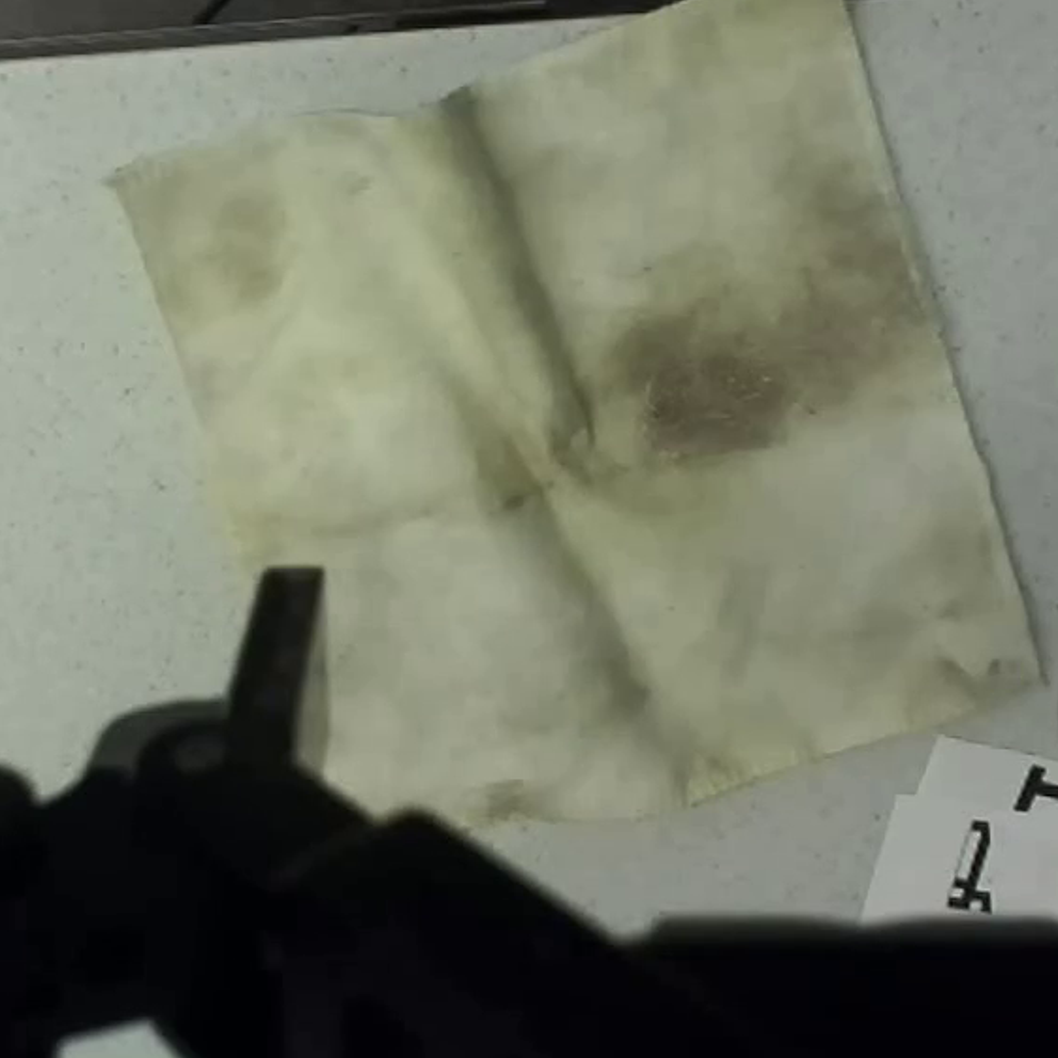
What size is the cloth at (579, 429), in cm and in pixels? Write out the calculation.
Physical size ≈ 28.8 cm
Endpoints: (476, 85), (690, 799)
Apparent size = √((690 - 476)² + (799 - 85)²) = 745 px
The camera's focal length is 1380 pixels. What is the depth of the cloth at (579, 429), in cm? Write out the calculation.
Distance from the camera = focal length × physical size / apparent size = 1380 × 28.8 / 745 = 53.3 cm
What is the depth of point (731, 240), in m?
0.49
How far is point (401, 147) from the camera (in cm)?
47.7
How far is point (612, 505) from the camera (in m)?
0.52
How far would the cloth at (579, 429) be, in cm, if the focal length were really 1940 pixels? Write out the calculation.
Distance from the camera = focal length × physical size / apparent size = 1940 × 28.8 / 745 = 75.0 cm
